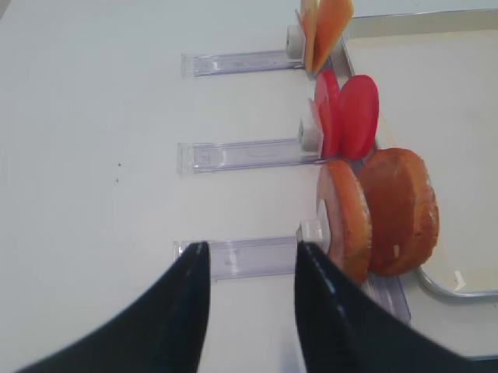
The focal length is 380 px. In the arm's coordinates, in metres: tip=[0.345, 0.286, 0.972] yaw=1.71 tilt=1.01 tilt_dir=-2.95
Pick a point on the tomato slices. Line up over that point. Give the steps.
Tomato slices: pixel (348, 115)
Spot straight below the gripper: (269, 367)
Error right in the image ≈ 0.081 m
Error up in the image ≈ 0.198 m
Image right, in the arm's axes = (cos(yaw), sin(yaw)) = (cos(1.71), sin(1.71)) = (-0.139, 0.990)
Image up, in the arm's axes = (-sin(yaw), cos(yaw)) = (-0.990, -0.139)
Move = error right × image right + error up × image up = 0.081 × (-0.139, 0.990) + 0.198 × (-0.990, -0.139) = (-0.207, 0.053) m
Goal = tip + move = (0.345, 0.286) + (-0.207, 0.053) = (0.138, 0.339) m
Distance to move = √((-0.207)² + 0.053²) = 0.214 m
Already lined up (within 0.02 m)? 0.214 ≥ 0.02, so no
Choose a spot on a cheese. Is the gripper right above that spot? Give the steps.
Cheese: pixel (326, 27)
Spot straight below the gripper: (269, 367)
Error right in the image ≈ 0.076 m
Error up in the image ≈ 0.328 m
Image right, in the arm's axes = (cos(yaw), sin(yaw)) = (cos(1.71), sin(1.71)) = (-0.139, 0.990)
Image up, in the arm's axes = (-sin(yaw), cos(yaw)) = (-0.990, -0.139)
Move = error right × image right + error up × image up = 0.076 × (-0.139, 0.990) + 0.328 × (-0.990, -0.139) = (-0.335, 0.030) m
Goal = tip + move = (0.345, 0.286) + (-0.335, 0.030) = (0.010, 0.316) m
Distance to move = √((-0.335)² + 0.030²) = 0.336 m
Lined up (within 0.02 m)? 0.336 ≥ 0.02, so no
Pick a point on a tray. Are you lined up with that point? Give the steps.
Tray: pixel (420, 85)
Spot straight below the gripper: (269, 367)
Error right in the image ≈ 0.185 m
Error up in the image ≈ 0.292 m
Image right, in the arm's axes = (cos(yaw), sin(yaw)) = (cos(1.71), sin(1.71)) = (-0.139, 0.990)
Image up, in the arm's axes = (-sin(yaw), cos(yaw)) = (-0.990, -0.139)
Move = error right × image right + error up × image up = 0.185 × (-0.139, 0.990) + 0.292 × (-0.990, -0.139) = (-0.315, 0.143) m
Goal = tip + move = (0.345, 0.286) + (-0.315, 0.143) = (0.030, 0.429) m
Distance to move = √((-0.315)² + 0.143²) = 0.346 m
Lined up (within 0.02 m)? 0.346 ≥ 0.02, so no
